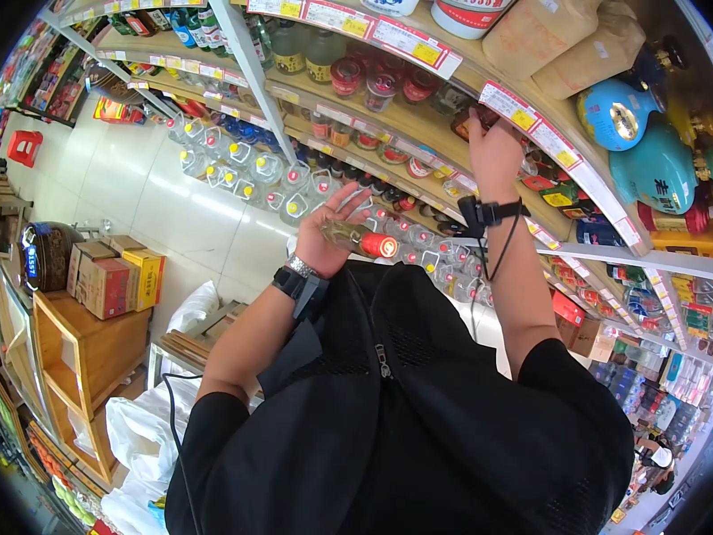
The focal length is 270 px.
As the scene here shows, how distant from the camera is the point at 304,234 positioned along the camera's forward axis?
15.71 inches

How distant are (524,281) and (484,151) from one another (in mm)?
199

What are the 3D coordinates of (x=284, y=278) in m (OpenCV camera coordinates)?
(-0.106, 0.016, 0.396)

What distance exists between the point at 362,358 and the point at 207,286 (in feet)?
4.57

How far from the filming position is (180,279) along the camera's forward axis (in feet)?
4.72

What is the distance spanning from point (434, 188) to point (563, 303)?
92.9 cm

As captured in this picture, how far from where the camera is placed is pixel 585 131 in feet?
0.83

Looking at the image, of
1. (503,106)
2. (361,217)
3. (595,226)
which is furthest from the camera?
(595,226)

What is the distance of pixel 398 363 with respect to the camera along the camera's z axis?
26.5 cm

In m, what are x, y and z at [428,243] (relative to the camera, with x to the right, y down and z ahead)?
(0.353, -0.118, 1.314)

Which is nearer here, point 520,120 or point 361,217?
point 520,120

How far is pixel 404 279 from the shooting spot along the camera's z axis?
40.2 cm

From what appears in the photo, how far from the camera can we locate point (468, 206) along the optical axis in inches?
16.10

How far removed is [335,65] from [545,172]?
0.50 m

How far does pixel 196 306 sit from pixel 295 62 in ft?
3.84

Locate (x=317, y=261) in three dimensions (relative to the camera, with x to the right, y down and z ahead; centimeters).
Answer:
(-5.9, -0.9, 40.8)

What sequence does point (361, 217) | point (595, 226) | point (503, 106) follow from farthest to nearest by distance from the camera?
1. point (595, 226)
2. point (361, 217)
3. point (503, 106)

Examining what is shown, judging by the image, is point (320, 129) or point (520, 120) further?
point (320, 129)

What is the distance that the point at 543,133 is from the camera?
0.895 ft

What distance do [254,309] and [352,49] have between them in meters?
0.51

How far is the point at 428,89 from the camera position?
0.45m

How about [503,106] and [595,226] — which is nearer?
[503,106]

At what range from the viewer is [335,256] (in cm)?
42.8
